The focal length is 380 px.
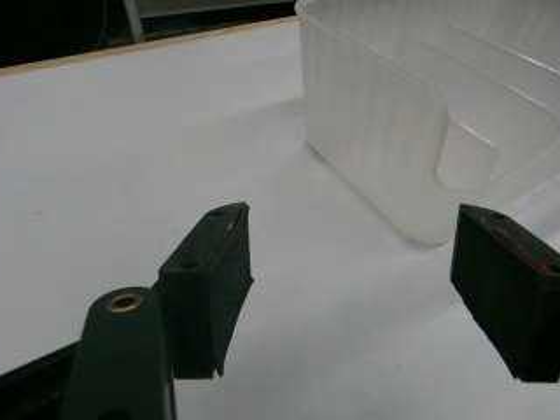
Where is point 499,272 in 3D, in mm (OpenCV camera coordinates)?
(48, 14, 78)

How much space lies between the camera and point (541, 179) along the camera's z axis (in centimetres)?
23.3

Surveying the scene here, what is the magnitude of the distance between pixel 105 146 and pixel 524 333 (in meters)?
0.27

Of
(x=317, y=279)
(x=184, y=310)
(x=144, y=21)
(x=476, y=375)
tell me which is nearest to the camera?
(x=184, y=310)

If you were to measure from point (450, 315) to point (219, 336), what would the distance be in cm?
14.4

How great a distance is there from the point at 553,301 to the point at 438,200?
119mm

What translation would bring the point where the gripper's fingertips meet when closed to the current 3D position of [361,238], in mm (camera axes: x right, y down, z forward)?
(27, 9, 102)

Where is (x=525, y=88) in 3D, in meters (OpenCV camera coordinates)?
(0.169, -0.084, 0.245)

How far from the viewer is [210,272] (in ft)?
0.23

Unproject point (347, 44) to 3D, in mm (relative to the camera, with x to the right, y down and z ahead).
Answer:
(33, -80, 181)

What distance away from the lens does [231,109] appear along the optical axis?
0.30 m

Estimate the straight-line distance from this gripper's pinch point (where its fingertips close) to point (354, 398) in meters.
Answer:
0.08

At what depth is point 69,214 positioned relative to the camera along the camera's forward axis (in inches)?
8.95

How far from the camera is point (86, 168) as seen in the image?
25.5cm

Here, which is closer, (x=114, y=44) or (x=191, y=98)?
(x=191, y=98)

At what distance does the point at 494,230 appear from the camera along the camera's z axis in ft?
0.27

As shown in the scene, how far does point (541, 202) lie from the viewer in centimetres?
23.4

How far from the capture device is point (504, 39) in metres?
0.31

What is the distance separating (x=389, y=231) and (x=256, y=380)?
11.0cm

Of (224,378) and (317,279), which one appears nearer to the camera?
(224,378)

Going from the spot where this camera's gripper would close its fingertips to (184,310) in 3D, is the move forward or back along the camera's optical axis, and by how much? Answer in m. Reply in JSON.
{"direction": "back", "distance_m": 0.040}

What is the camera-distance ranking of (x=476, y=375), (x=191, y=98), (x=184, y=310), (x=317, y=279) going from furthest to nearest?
(x=191, y=98) → (x=317, y=279) → (x=476, y=375) → (x=184, y=310)

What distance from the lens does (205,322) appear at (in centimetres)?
7.2

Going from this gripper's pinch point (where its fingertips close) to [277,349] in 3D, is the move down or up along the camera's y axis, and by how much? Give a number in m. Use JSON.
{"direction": "down", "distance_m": 0.055}

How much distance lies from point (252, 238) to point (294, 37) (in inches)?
10.82

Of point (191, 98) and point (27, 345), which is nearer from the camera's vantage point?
point (27, 345)

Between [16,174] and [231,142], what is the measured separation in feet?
0.44
